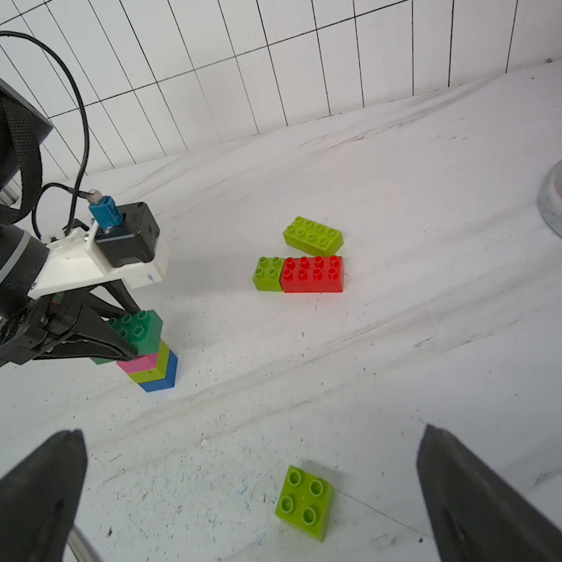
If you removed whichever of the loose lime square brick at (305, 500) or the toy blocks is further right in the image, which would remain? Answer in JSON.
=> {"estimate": "the toy blocks"}
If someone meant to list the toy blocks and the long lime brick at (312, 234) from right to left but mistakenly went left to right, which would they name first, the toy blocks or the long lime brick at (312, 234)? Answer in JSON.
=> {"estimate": "the toy blocks"}
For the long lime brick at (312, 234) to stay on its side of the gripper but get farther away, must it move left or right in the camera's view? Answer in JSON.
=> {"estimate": "right"}
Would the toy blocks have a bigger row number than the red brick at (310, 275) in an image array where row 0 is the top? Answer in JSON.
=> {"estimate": "yes"}
